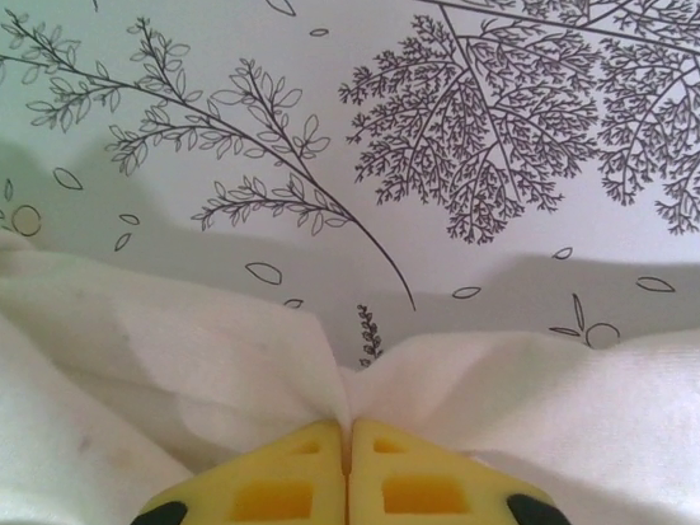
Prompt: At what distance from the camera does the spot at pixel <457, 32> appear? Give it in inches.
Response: around 4.1 inches

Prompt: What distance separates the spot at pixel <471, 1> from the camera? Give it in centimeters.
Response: around 10.5 centimeters

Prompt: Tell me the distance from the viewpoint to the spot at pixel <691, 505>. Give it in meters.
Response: around 0.095 meters

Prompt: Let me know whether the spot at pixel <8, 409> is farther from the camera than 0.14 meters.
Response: nope

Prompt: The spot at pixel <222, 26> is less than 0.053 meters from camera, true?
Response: nope

